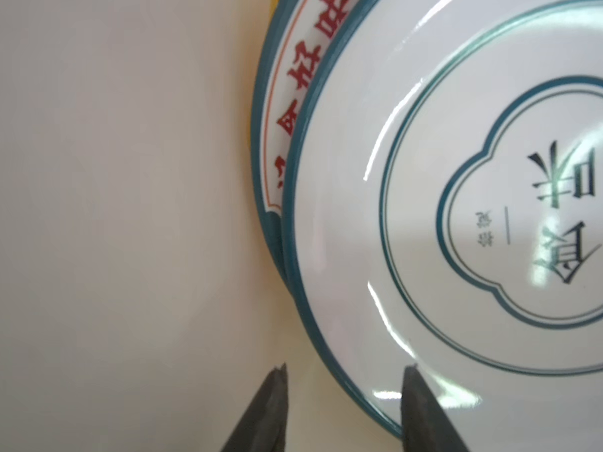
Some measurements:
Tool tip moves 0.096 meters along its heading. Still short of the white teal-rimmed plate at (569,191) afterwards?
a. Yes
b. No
b. No
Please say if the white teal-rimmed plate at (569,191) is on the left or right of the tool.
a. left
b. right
b. right
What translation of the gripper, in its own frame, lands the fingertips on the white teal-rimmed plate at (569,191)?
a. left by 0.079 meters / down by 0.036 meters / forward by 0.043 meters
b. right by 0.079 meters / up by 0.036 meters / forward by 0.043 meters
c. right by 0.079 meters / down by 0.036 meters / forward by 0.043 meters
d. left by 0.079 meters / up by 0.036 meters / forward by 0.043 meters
b. right by 0.079 meters / up by 0.036 meters / forward by 0.043 meters
